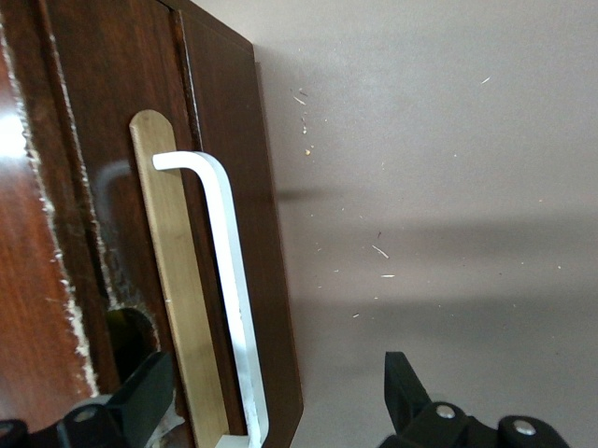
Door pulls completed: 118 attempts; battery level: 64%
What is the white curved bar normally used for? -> Gripping to pull something open
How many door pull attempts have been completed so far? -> 118 attempts
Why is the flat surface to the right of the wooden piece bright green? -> That surface is actually grey, not green.
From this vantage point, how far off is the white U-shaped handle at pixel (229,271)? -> The z-distance from the camera to the white U-shaped handle at pixel (229,271) is 169 mm.
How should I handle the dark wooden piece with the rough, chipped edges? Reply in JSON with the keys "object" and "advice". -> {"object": "dark wooden piece", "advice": "Keep clear of the rough edges, as they may splinter, and avoid scraping them so they don't chip further."}
